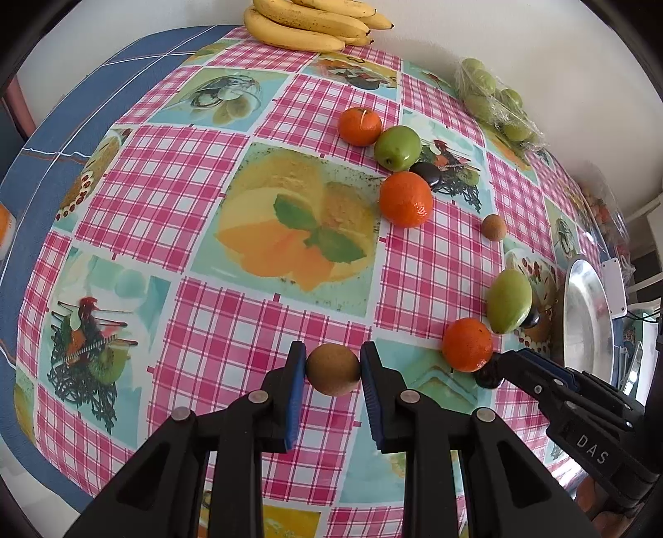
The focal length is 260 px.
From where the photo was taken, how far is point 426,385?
15.4cm

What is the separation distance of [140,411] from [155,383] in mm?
24

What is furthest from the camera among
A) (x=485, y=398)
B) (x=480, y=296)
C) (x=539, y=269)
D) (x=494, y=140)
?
(x=494, y=140)

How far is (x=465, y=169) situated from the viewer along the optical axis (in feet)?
0.746

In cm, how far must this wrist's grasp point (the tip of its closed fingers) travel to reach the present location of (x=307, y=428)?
5.1

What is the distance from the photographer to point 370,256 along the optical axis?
17.2 centimetres

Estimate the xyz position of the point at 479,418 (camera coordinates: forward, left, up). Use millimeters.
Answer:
(60, -45, -41)

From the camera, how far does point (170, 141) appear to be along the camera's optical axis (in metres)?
0.162

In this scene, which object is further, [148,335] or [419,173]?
[419,173]

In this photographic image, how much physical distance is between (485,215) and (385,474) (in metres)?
0.241

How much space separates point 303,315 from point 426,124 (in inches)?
9.87

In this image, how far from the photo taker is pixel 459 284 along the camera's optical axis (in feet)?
0.602

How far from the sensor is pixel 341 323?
0.155m

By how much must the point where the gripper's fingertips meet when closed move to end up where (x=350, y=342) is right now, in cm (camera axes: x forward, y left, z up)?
(2.2, -1.2, -0.1)

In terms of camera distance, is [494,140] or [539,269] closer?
[539,269]

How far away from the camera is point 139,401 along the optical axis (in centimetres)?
11.1

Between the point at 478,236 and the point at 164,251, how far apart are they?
0.255 m

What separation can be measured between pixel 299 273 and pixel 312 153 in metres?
0.104

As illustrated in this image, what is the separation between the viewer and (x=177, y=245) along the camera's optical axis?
14.4 cm

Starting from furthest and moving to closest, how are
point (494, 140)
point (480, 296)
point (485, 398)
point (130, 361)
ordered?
point (494, 140)
point (480, 296)
point (485, 398)
point (130, 361)

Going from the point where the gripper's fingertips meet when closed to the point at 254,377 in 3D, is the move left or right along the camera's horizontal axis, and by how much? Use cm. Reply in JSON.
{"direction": "left", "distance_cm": 4.3}

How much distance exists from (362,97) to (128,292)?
0.286 metres

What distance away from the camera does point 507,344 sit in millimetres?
180

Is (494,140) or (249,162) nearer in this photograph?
(249,162)

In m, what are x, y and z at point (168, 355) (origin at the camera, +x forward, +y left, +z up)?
(0.125, 0.096, -0.042)

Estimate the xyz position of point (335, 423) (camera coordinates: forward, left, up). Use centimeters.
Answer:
(13.6, -0.3, -8.3)

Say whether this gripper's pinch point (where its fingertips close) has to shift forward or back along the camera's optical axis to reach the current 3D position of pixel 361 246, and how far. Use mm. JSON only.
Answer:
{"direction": "forward", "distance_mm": 42}
